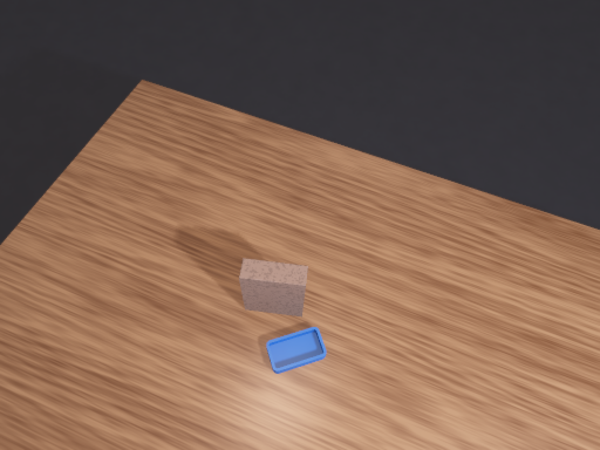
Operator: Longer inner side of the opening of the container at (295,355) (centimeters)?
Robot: 6.2
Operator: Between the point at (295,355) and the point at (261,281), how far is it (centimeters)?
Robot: 12.0
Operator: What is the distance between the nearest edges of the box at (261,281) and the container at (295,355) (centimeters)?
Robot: 2.1
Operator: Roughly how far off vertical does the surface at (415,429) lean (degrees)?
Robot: 90
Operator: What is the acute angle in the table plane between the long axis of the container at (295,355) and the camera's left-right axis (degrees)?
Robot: 18
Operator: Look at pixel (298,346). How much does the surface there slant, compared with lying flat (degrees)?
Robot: 0
